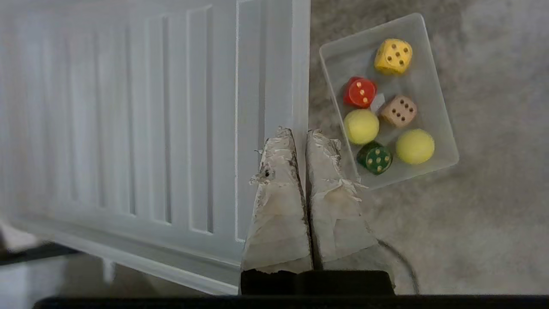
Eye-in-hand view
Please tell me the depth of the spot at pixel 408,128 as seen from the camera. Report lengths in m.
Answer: 0.540 m
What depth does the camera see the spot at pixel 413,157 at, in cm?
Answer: 50.8 cm
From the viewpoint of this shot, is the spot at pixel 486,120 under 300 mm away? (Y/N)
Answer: N
